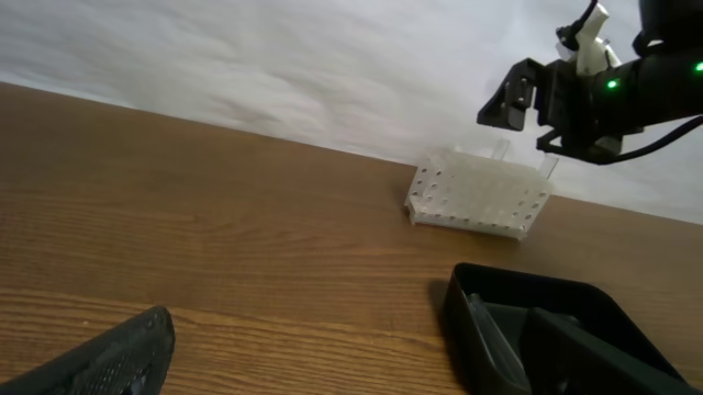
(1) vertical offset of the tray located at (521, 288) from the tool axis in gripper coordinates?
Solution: 17.6 cm down
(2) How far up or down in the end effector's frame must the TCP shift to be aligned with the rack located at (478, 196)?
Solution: 13.7 cm down
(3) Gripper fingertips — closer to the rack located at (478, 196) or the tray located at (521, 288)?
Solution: Nearer: the tray
